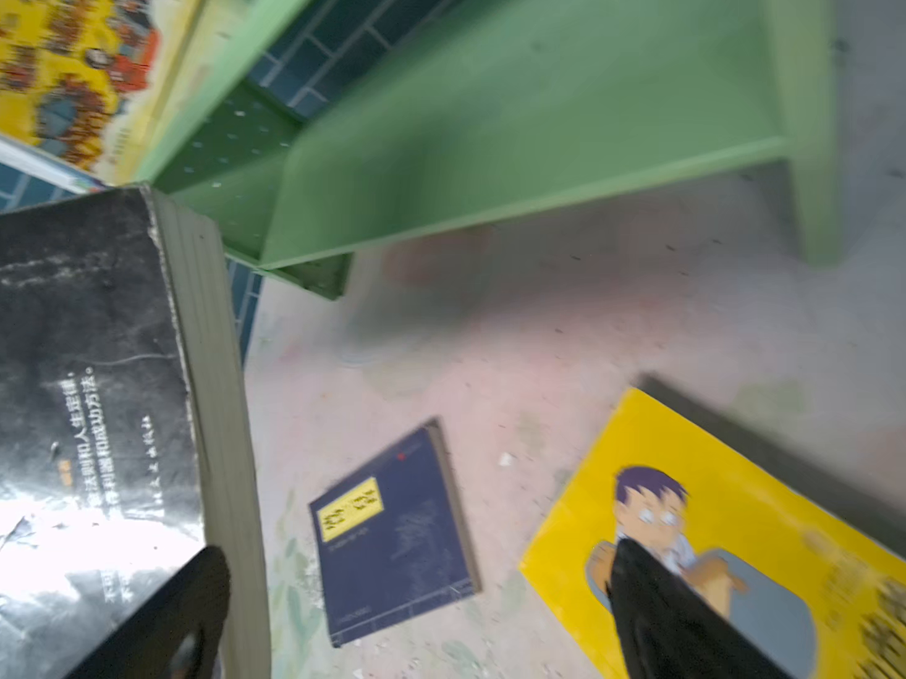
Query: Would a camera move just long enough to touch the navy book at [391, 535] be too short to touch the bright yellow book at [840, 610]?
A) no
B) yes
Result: A
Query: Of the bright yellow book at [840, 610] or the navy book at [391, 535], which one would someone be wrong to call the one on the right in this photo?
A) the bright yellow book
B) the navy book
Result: B
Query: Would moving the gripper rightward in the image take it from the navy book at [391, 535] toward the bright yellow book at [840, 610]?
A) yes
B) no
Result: A
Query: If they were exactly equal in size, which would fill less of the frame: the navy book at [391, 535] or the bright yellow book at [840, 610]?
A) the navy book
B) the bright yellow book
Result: A
